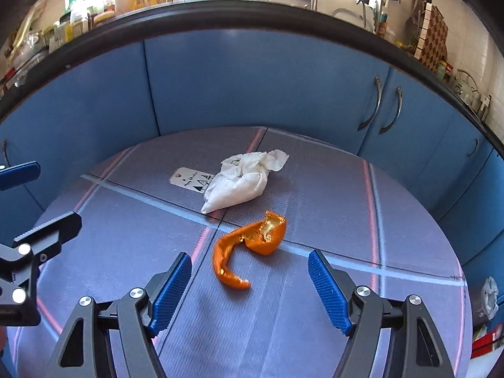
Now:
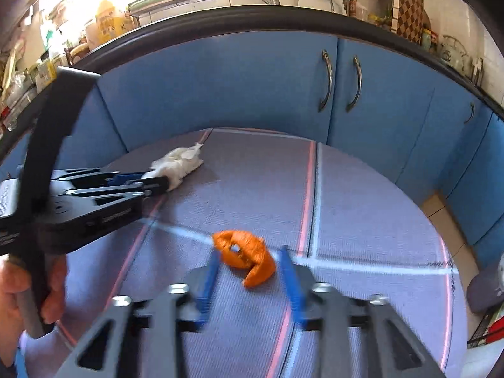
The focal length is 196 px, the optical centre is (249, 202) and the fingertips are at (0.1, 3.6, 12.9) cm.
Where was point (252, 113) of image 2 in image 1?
[295, 119]
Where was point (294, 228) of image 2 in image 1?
[365, 240]
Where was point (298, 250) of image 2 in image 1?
[372, 262]
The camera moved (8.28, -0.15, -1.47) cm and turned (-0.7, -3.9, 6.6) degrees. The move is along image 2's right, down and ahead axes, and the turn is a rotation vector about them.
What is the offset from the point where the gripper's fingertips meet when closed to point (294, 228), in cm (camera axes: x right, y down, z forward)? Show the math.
Match in image 1: (365, 240)
Lens distortion: too large to triangulate
Estimated depth ≈ 16.3 cm
Right of the camera = (x - centre x) * depth / focal length = (294 - 249) * 16.3 / 196 = 3.7 cm
Down from the camera = (y - centre y) * depth / focal length = (228 - 202) * 16.3 / 196 = 2.2 cm
Offset = (right, down, depth) - fingertips = (3.7, 2.2, 16.3) - (0.1, 3.6, 12.9) = (3.6, -1.4, 3.4) cm
Would the fingertips close on that exact spot? no
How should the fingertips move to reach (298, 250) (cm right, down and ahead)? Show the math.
Match in image 1: (372, 262)
Lens distortion: too large to triangulate
Estimated depth ≈ 15.0 cm
Right of the camera ≈ 3.9 cm
Down from the camera ≈ 3.9 cm
Offset = (right, down, depth) - fingertips = (3.9, 3.9, 15.0) - (0.1, 3.6, 12.9) = (3.8, 0.3, 2.1) cm
Would the fingertips close on that exact spot? no
